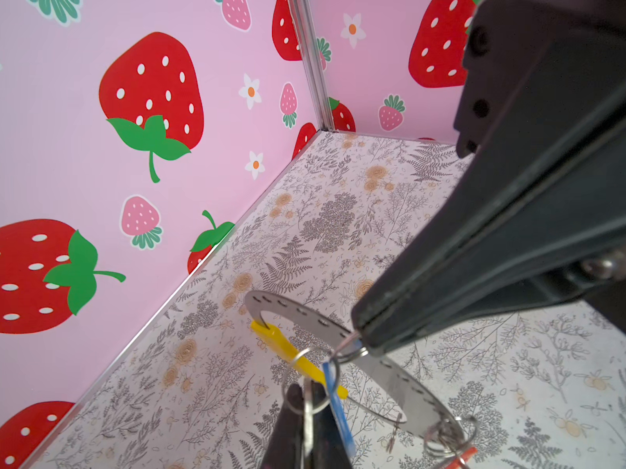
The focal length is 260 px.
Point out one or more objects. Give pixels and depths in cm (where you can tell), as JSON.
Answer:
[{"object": "thin grey metal keyring hoop", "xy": [299, 313]}, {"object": "blue-tagged key", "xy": [337, 406], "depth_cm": 8.0}, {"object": "counter", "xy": [389, 194], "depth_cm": 54.7}]

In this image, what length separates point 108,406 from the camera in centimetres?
42.0

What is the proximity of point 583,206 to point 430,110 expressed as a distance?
0.670 metres

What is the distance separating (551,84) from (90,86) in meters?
0.525

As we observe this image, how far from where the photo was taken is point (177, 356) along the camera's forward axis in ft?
1.463

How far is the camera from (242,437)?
343 mm

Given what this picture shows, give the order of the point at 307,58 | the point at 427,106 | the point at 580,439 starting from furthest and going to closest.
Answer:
the point at 307,58
the point at 427,106
the point at 580,439

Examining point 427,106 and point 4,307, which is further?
point 427,106

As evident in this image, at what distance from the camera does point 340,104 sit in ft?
2.486

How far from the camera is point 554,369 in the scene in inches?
12.07

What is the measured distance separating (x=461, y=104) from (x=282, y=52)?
651 millimetres

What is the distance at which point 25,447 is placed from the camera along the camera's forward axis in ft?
1.346

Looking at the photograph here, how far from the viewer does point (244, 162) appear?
62.8 centimetres

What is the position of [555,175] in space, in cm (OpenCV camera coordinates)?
(4.8, -1.1, 5.4)

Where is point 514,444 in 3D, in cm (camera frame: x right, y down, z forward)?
(21.5, 21.0, 27.6)

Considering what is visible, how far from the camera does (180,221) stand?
537 mm

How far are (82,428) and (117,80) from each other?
1.725 feet
